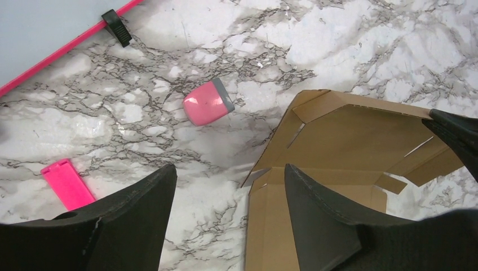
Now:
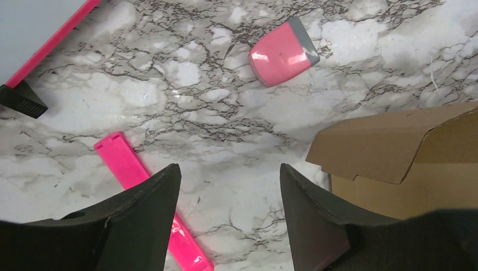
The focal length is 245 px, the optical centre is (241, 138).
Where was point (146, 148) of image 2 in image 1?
[91, 173]
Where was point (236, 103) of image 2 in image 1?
[171, 137]
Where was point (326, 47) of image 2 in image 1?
[240, 99]
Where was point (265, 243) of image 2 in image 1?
[193, 252]
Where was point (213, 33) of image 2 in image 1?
[155, 83]
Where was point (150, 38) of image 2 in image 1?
[102, 83]
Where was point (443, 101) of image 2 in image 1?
hidden
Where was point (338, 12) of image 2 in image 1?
[249, 75]
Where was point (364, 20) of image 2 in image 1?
[267, 82]
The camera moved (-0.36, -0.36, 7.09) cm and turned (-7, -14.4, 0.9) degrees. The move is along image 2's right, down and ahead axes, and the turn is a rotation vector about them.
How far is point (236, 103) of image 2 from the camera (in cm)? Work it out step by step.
Match in image 1: (171, 137)
Lens distortion: small
Corrected for the turn = (171, 137) rotated by (7, 14.4, -0.9) degrees = (234, 108)
Disparity in y = 108 − 103 = 5 px, too small to triangulate
Estimated depth ≈ 22.5 cm
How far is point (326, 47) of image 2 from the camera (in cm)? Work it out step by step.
Match in image 1: (240, 99)
Lens distortion: small
Corrected for the turn = (240, 99) rotated by (7, 14.4, -0.9) degrees = (303, 65)
Disparity in x = 303 − 326 = -23 px
Pixels from centre = 303 − 241 = 62 px
Depth = (focal length × move right − pixels from centre × move ahead) ÷ disparity = (245 × (-0.36) − 62 × 7.09) ÷ (-23) = (-88.2 − 439.58) ÷ (-23) = -527.78 ÷ (-23) = 22.9 cm
